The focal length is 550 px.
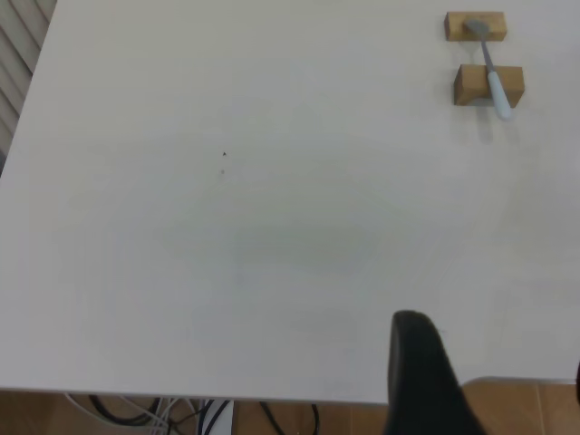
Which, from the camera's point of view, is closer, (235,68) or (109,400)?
(235,68)

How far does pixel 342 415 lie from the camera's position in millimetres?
1311

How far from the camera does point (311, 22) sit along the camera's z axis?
63.4 cm

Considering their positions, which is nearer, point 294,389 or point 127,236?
point 294,389

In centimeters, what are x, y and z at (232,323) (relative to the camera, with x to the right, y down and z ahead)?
(-5.5, 8.6, 48.2)

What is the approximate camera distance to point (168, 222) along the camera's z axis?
0.527 meters

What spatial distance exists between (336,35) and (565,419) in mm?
1095

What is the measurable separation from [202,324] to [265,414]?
0.927 m

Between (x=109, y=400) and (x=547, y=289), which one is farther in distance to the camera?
(x=109, y=400)

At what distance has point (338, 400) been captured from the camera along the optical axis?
1.481 ft

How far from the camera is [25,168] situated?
0.559 metres

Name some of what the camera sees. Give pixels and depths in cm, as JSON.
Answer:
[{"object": "spoon", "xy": [492, 75], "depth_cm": 54.6}]

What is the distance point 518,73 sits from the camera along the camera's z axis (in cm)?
55.3

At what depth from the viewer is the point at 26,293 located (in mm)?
500

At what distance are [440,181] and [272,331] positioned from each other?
8.54 inches

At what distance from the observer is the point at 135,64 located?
24.17 inches

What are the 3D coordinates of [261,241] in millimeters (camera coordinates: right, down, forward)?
(-32, 16, 515)

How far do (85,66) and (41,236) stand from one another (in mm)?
206
